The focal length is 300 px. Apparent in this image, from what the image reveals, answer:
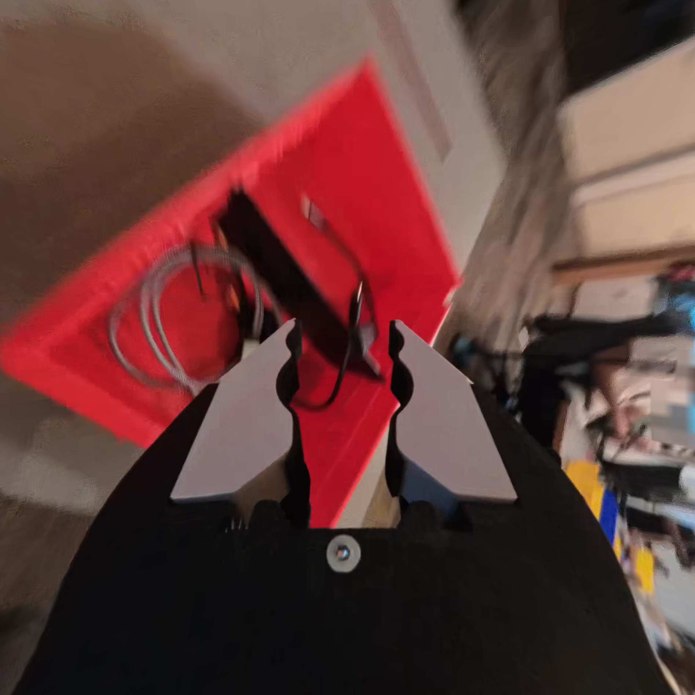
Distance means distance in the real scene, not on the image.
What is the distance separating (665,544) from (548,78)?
168.28 inches

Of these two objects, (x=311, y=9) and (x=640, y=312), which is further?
(x=640, y=312)

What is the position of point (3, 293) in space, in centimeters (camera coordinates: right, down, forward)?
(-20.6, -3.2, 17.5)

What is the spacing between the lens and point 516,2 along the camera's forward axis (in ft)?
7.268

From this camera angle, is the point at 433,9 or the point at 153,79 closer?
the point at 153,79

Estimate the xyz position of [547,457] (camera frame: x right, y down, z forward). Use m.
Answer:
(0.048, 0.026, 0.071)

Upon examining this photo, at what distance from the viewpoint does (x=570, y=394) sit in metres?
1.526

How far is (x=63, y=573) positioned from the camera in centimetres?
23.9

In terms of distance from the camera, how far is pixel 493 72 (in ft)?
6.725

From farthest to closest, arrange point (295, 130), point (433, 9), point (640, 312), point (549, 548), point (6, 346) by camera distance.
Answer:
point (640, 312) > point (433, 9) > point (295, 130) > point (6, 346) > point (549, 548)

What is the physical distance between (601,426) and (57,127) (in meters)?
2.242

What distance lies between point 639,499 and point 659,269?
2144mm

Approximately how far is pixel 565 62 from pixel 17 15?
4.222 m

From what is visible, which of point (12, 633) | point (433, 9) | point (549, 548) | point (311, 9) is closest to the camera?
point (549, 548)

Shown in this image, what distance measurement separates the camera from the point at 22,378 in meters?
0.147

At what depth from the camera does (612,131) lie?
300.3 cm

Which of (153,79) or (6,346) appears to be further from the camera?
(153,79)

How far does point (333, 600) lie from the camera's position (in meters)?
0.045

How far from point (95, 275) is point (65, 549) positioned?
0.806ft

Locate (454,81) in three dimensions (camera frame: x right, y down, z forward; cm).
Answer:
(17.2, -42.8, 47.9)

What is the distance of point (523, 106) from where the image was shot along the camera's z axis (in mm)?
2430

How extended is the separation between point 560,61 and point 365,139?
4.068 metres

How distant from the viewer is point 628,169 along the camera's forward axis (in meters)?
3.219
